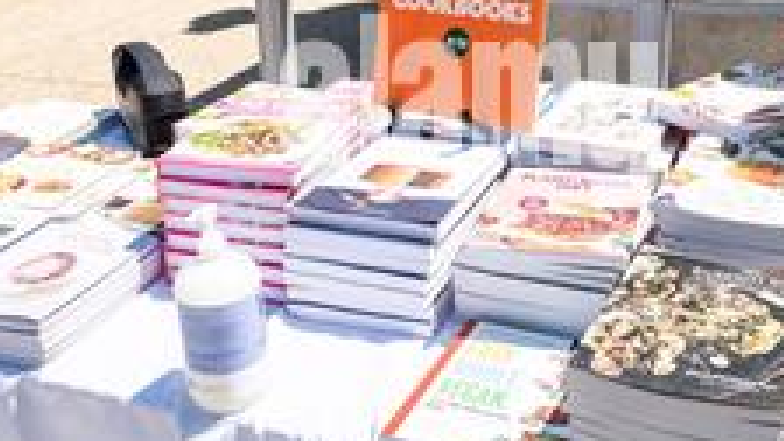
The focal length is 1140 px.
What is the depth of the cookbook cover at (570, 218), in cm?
207.6
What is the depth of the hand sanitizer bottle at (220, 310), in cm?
179.4
